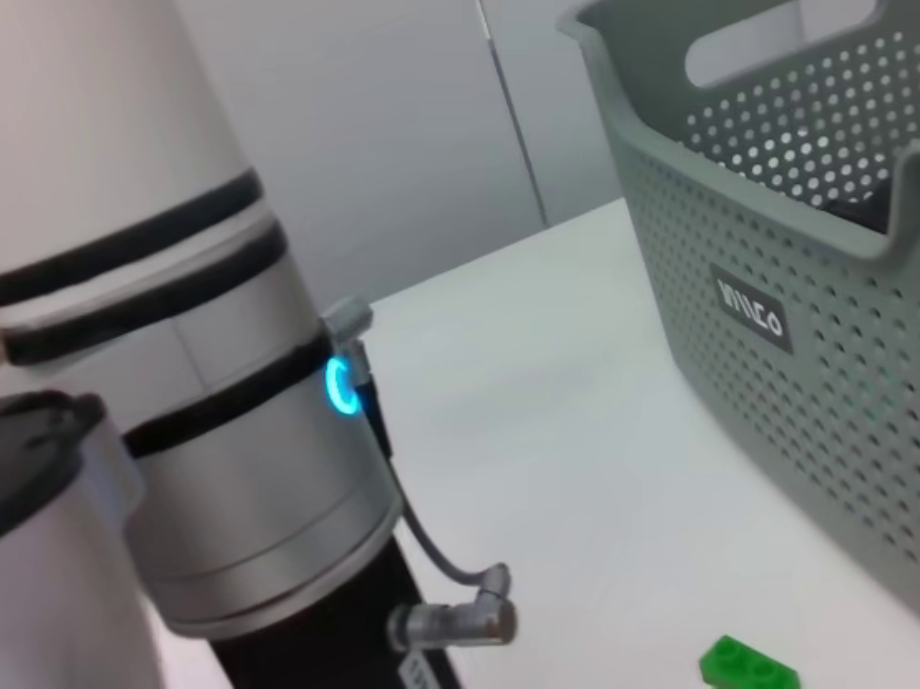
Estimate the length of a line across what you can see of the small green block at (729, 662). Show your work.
Real span ≈ 2.7 cm
Edges: (699, 662), (779, 662)
Span in the image = 779 - 699 = 80 px
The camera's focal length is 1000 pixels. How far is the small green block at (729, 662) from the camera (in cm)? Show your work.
Distance from the camera = focal length · real span / span in the image = 1000 · 2.7 / 80 = 33.8 cm
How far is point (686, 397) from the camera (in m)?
0.512
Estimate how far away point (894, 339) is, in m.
0.282
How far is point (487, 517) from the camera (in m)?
0.476
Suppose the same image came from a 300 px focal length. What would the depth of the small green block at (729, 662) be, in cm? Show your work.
Distance from the camera = focal length · real span / span in the image = 300 · 2.7 / 80 = 10.1 cm
